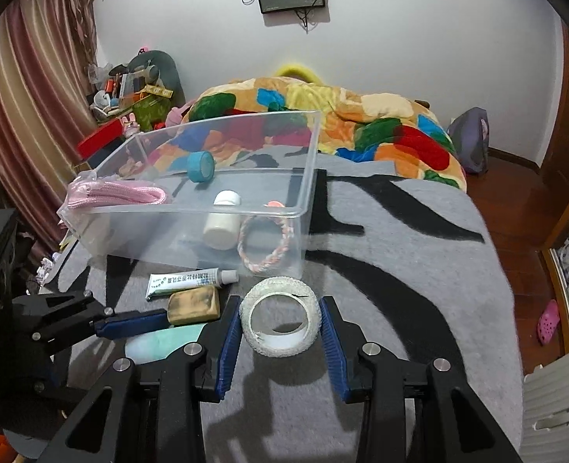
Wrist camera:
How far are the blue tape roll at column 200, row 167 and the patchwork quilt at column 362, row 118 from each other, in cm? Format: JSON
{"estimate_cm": 59.4}
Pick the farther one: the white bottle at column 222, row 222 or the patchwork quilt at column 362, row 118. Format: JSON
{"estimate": "patchwork quilt"}
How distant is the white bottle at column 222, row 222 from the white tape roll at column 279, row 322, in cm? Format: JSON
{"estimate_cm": 7.6}
